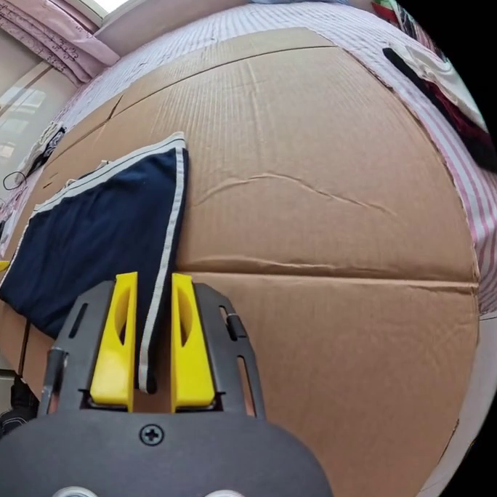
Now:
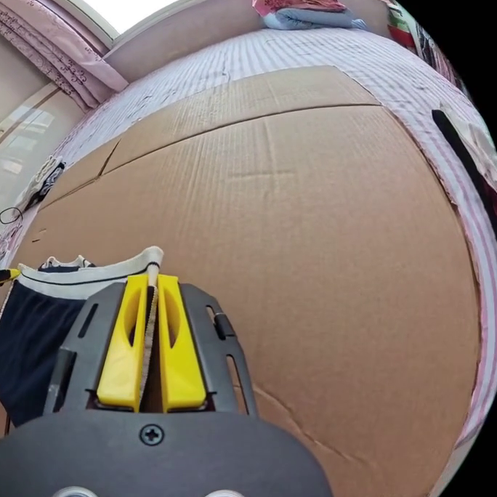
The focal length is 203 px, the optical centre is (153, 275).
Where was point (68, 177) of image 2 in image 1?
[71, 135]
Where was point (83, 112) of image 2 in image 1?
[76, 87]
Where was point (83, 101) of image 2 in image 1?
[75, 76]
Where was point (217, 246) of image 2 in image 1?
[218, 121]
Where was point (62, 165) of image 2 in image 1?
[62, 129]
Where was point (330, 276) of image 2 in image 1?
[298, 118]
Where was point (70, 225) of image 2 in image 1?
[85, 157]
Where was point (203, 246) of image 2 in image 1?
[208, 123]
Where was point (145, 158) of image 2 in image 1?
[151, 96]
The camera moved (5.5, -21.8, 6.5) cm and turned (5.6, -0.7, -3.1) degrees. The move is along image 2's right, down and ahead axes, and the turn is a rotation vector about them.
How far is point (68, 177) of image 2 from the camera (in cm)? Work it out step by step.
Same point in image 1: (71, 135)
Lens distortion: too large to triangulate
Depth by eye ~ 99.4 cm
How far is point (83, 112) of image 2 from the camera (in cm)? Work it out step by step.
Same point in image 1: (76, 87)
Lens distortion: too large to triangulate
Depth by eye ~ 221.2 cm
